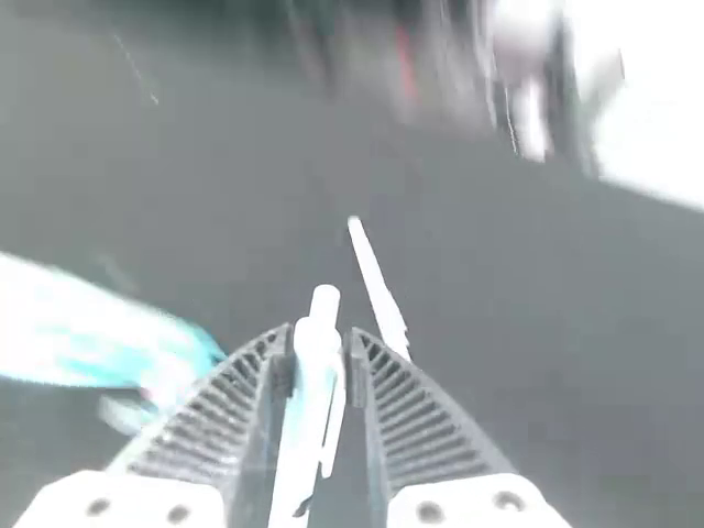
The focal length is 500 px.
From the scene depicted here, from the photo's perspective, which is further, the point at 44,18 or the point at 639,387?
the point at 44,18

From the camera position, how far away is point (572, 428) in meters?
0.340

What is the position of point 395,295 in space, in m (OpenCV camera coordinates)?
(0.038, 0.027, 0.378)

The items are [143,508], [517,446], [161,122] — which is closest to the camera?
[143,508]

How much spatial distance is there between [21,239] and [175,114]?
16.2 cm

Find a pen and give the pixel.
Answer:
(318,381)

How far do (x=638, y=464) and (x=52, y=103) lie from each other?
54.2 centimetres

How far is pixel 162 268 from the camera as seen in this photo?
1.239 feet

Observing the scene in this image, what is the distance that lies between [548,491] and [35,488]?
0.318 m

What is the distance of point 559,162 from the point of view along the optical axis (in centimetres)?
44.9

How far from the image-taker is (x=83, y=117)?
0.438 metres

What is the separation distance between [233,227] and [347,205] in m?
0.094

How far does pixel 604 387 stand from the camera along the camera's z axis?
0.355m

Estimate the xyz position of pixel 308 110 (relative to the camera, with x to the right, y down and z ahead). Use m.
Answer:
(-0.035, -0.137, 0.458)

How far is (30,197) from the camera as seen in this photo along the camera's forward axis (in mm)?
397

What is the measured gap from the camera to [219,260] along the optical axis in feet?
1.262

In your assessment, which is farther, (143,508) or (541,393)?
(541,393)

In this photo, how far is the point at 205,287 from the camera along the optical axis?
1.223ft
